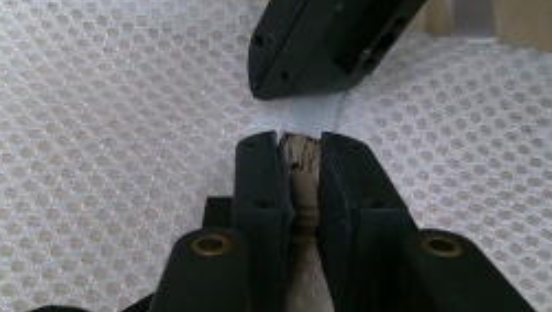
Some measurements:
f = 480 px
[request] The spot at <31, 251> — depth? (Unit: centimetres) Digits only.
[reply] 10.2
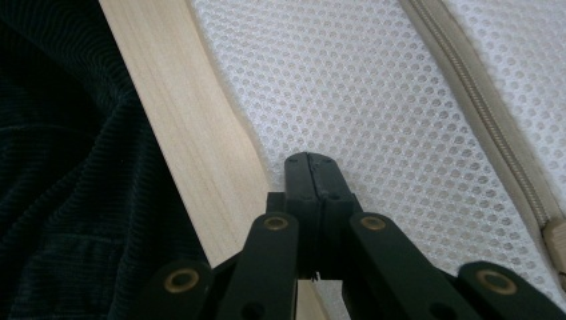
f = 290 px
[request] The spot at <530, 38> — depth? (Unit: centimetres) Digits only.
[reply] 10.3
